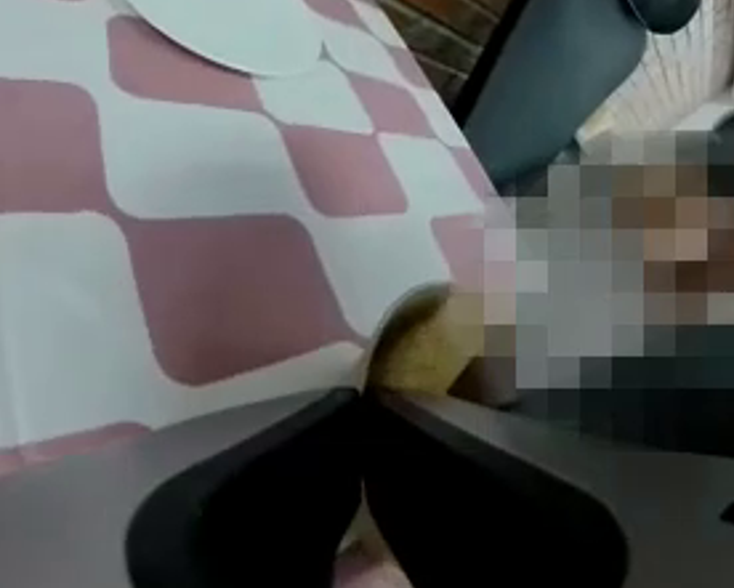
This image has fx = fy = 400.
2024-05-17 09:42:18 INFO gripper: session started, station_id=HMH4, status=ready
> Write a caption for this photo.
A gripper reaches toward a yellowish object at the edge of a checked tablecloth.
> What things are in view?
Checked tablecloth, white round dish, yellowish curved object, black gripper fingers
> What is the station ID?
HMH4
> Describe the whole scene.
A gripper with two dark fingers points at a table covered in a pink and white checked cloth. A white round dish is partly visible at the top, and a yellowish curved object sits just beyond the fingertips. The right side is partly hidden by pixelation, with a dark furniture-like shape above it.
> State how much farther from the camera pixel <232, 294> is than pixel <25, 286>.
0.050 meters
